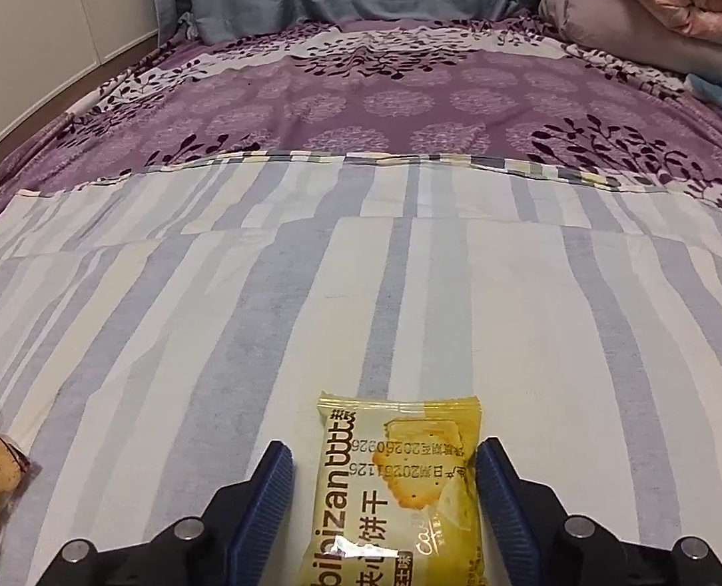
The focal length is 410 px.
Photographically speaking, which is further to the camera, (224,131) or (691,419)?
(224,131)

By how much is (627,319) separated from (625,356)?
0.082 feet

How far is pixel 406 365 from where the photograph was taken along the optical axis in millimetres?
151

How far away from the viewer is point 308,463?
124mm

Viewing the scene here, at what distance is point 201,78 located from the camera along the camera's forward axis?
2.464ft

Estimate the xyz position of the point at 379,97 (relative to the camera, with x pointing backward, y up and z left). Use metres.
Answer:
(-0.543, 0.282, -0.024)

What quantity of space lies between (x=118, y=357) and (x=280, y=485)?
0.12 m

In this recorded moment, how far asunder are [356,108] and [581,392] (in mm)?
487

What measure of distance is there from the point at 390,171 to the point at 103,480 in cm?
34.3

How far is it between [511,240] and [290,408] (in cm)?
14.5

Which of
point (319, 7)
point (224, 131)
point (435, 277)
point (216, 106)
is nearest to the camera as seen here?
point (435, 277)

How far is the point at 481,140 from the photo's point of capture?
43.3 cm

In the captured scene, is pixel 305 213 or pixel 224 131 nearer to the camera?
pixel 305 213

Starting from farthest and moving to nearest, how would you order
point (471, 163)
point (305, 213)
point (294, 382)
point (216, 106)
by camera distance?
1. point (216, 106)
2. point (471, 163)
3. point (305, 213)
4. point (294, 382)

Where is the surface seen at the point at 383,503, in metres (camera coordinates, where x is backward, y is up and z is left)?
(-0.108, -0.061, -0.006)

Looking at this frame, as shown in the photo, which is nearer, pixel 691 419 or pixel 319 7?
pixel 691 419

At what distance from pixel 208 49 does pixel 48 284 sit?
104.8cm

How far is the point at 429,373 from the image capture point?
0.483 feet

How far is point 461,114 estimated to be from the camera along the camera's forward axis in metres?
0.49

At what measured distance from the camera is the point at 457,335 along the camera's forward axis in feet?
0.53

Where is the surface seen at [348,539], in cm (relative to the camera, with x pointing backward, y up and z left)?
(-10.1, -6.9, 0.5)

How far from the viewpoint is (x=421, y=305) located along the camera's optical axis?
17.5 centimetres

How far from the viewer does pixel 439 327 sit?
165mm
